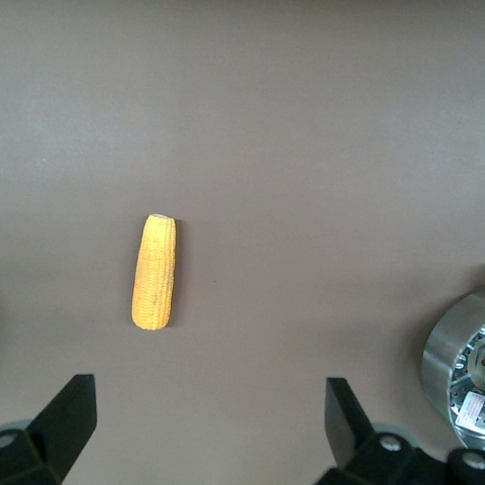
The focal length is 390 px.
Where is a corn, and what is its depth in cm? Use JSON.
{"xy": [155, 265], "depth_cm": 50.7}
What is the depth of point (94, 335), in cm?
56.9
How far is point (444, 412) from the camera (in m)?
0.520
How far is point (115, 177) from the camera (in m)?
0.535
